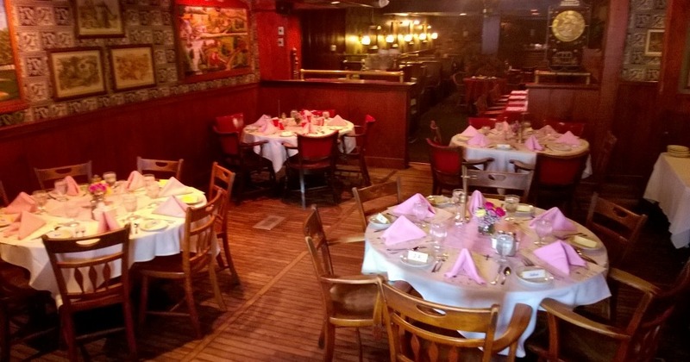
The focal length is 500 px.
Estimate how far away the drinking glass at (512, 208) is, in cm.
357.6
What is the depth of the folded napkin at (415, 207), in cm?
346.1
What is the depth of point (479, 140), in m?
5.656
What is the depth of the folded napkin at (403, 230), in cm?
305.1
